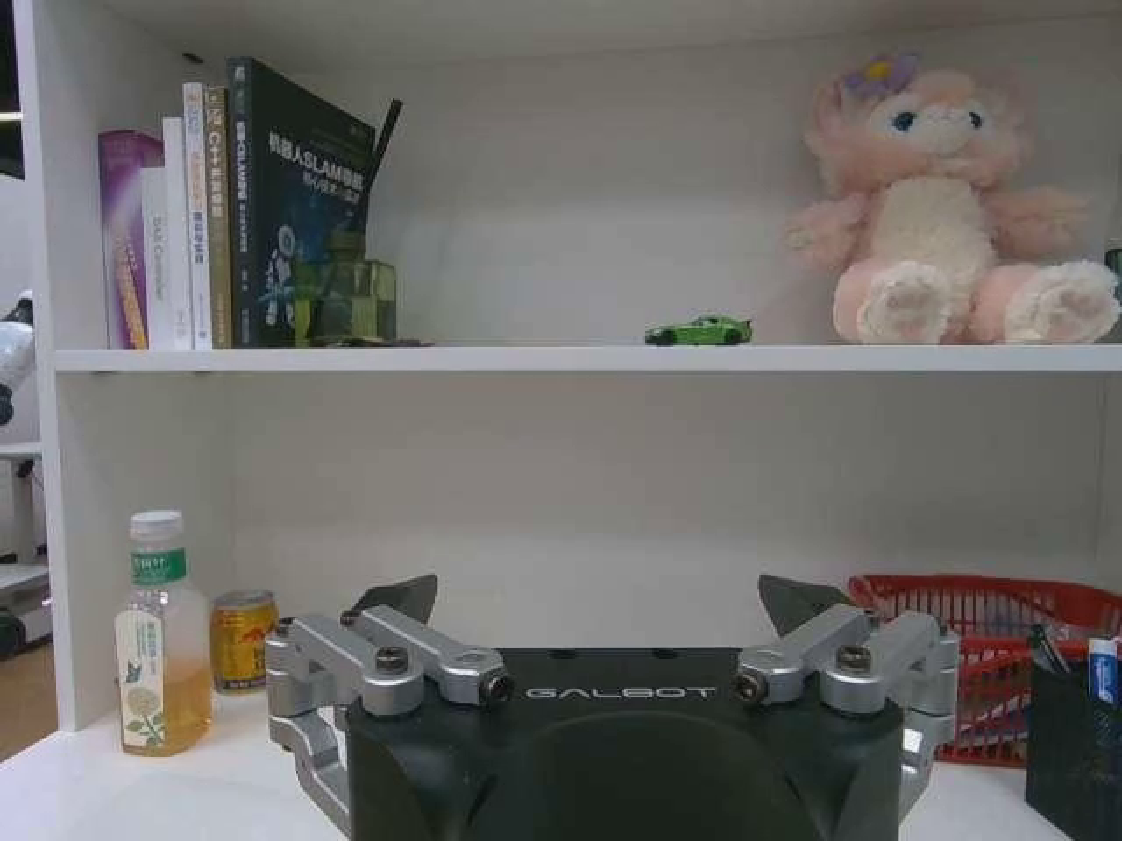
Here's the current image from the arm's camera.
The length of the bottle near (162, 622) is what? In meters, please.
Around 0.207 m
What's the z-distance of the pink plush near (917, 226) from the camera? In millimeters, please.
Around 571 mm
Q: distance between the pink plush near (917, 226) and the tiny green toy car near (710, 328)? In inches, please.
Around 8.3 in
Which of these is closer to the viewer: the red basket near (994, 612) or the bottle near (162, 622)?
The bottle
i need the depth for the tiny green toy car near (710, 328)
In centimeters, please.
Around 52.4 cm
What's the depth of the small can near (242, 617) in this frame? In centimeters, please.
Around 69.3 cm
